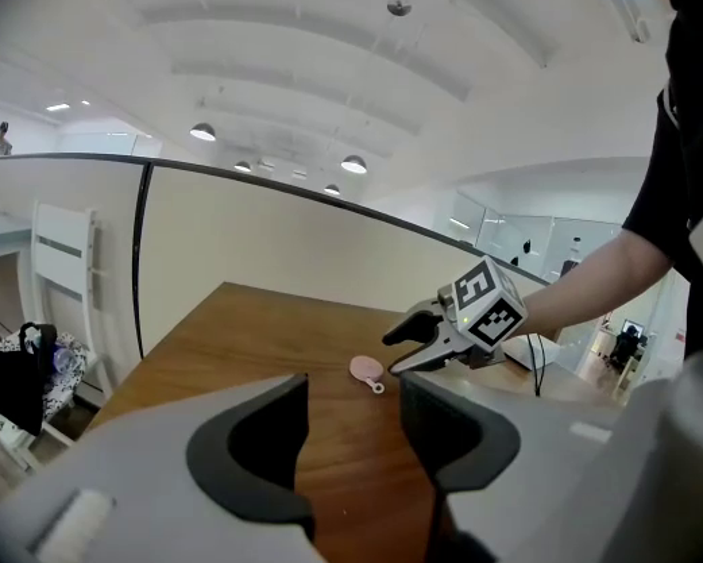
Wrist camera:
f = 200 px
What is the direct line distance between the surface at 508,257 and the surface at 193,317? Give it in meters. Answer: The distance is about 5.018 m.
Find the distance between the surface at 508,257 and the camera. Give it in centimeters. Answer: The surface at 508,257 sits about 369.7 cm away.
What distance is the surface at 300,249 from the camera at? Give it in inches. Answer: The camera is 20.2 in from the surface at 300,249.
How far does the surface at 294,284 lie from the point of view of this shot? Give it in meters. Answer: 0.534 m from the camera.
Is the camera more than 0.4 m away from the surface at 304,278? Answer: yep
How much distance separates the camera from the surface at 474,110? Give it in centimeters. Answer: It's roughly 224.2 cm from the lens.
